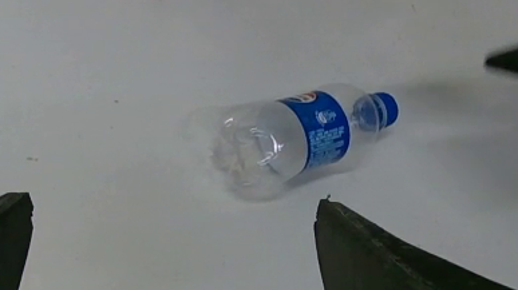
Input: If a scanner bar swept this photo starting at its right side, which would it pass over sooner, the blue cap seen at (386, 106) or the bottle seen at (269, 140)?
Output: the blue cap
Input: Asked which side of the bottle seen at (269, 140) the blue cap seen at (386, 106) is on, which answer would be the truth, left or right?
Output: right
